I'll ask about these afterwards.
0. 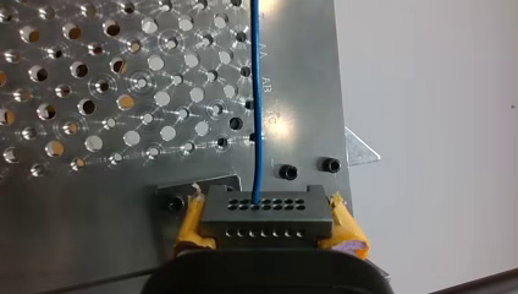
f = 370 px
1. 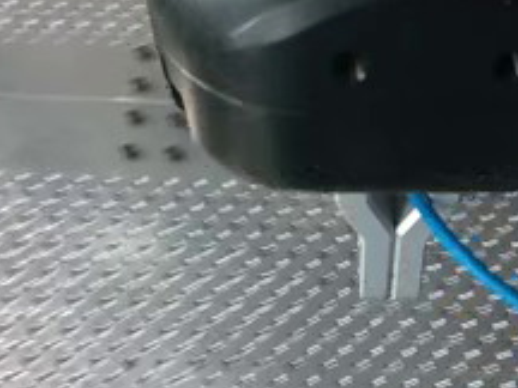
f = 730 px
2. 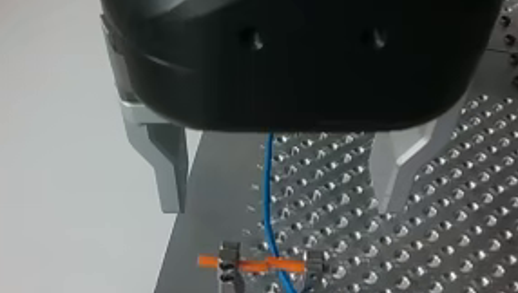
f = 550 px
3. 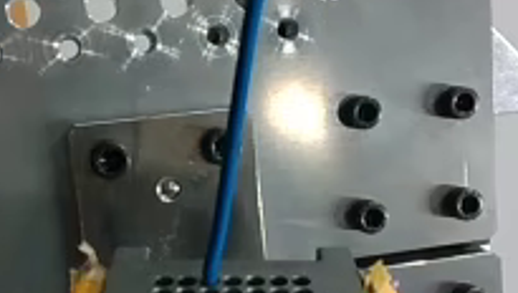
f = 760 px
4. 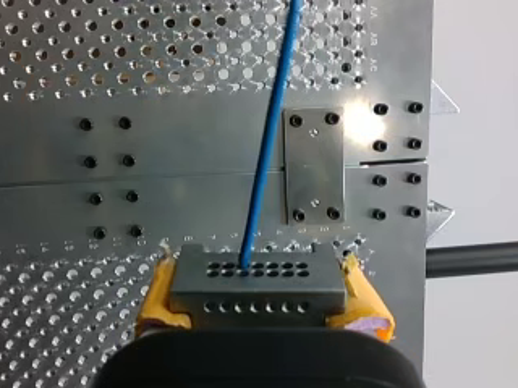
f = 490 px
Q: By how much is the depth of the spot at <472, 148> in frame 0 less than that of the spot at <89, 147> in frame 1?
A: 0.238 metres
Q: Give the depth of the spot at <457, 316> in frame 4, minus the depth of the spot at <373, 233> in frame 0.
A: 0.194 metres
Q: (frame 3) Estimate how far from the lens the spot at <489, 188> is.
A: 0.234 metres
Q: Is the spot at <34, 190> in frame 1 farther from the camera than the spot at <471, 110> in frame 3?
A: Yes
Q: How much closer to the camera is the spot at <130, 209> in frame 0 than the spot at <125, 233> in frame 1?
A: 0.287 metres
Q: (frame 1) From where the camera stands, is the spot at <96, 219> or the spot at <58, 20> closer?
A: The spot at <96, 219>
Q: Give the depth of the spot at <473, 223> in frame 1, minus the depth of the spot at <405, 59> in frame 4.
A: 0.079 metres
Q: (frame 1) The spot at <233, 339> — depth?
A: 0.458 metres
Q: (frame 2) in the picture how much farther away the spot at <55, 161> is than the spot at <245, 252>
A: 0.056 metres
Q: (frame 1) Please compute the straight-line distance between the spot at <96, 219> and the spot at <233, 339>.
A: 0.129 metres
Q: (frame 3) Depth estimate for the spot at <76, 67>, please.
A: 0.201 metres
